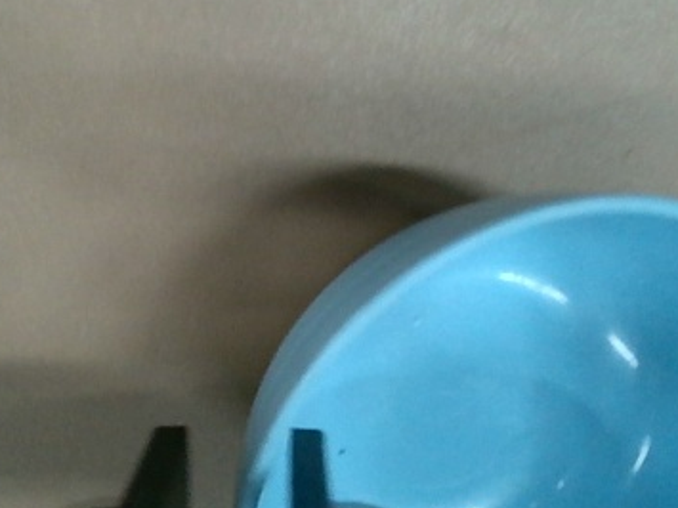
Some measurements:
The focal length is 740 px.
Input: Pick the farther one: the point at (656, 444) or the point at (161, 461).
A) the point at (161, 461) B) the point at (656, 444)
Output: B
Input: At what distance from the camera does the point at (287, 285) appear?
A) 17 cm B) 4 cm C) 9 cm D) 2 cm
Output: A
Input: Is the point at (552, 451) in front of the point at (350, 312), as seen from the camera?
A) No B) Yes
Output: A
